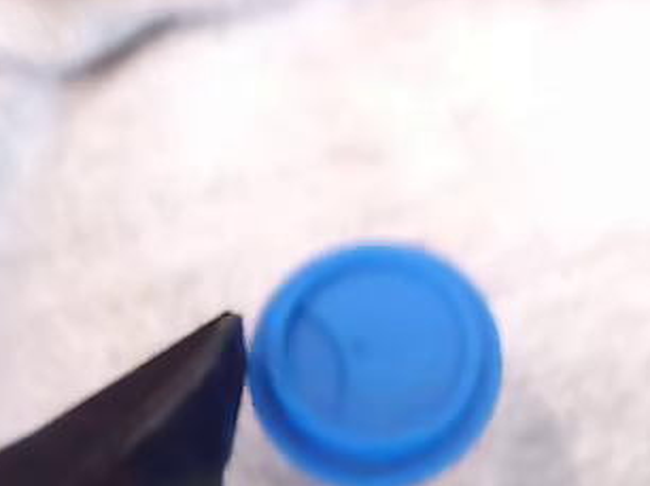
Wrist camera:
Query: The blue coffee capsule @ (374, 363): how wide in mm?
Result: about 37 mm
